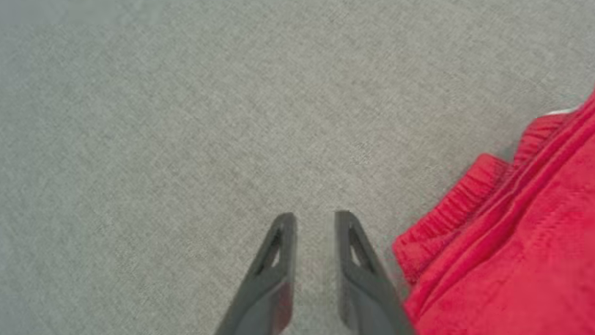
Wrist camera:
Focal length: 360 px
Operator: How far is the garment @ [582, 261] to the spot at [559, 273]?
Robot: 10 mm
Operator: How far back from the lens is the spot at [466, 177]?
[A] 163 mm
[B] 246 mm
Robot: A
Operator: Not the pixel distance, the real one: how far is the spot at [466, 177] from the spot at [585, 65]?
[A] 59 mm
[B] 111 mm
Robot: B
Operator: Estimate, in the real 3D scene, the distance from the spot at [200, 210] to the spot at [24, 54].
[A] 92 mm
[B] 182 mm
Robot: B
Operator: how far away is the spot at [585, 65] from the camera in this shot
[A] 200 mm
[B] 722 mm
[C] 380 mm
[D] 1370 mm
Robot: A
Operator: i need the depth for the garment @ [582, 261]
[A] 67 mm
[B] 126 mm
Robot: B
